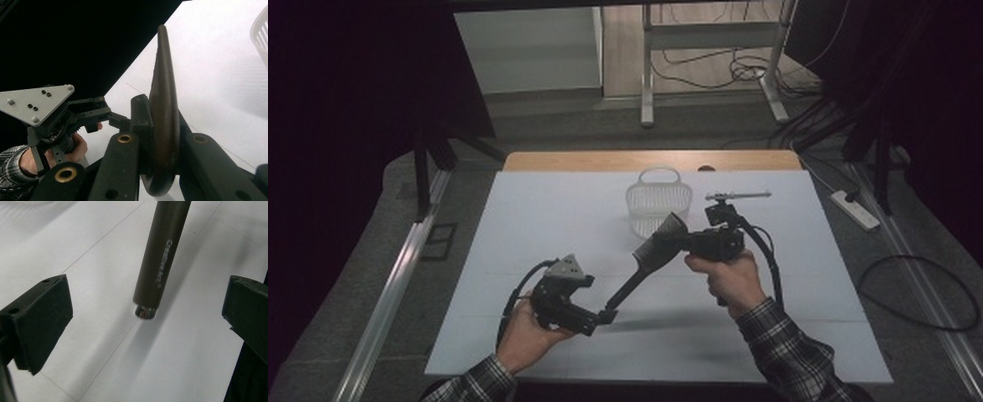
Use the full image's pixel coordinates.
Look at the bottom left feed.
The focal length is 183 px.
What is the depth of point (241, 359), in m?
0.188
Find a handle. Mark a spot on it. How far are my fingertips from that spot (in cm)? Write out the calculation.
Where the fingertips would meet: at (143, 293), depth: about 10.8 cm
Handle: at (158, 259), depth: about 10.3 cm
Forward = object depth - fingertip depth = 10.3 - 10.8 = -0.5 cm
Right of the fingertips: about 0.9 cm
Down from the fingertips: about -1.9 cm
Total distance = sqrt(forward^2 + right^2 + down^2) = sqrt((-0.5)^2 + 0.9^2 + (-1.9)^2) = 2.2 cm
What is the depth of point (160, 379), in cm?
16.5
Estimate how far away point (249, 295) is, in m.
0.078
